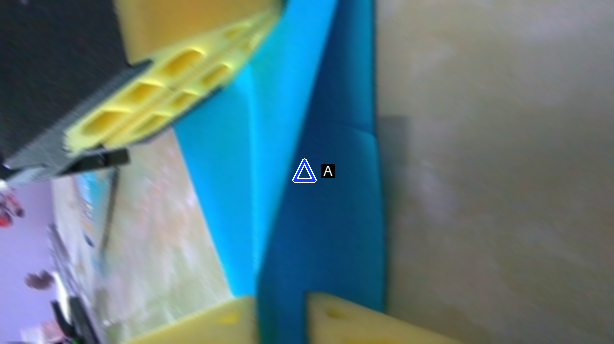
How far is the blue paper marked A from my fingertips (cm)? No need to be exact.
~3 centimeters.
